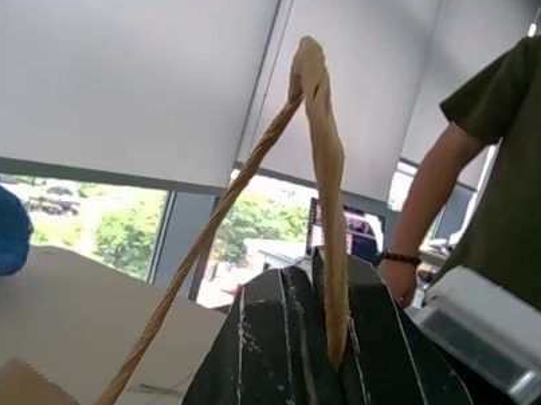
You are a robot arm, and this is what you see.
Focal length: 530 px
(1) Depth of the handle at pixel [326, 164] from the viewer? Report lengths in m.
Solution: Around 0.067 metres.
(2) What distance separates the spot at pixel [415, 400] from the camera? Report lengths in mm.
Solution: Approximately 59 millimetres.
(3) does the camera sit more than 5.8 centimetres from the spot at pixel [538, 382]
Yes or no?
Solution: Yes
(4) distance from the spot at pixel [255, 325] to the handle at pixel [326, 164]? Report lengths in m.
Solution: About 0.023 metres apart.
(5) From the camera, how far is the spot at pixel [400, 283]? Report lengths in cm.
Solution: Estimated at 92.0 centimetres.
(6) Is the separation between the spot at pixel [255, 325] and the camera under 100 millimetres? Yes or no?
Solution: Yes
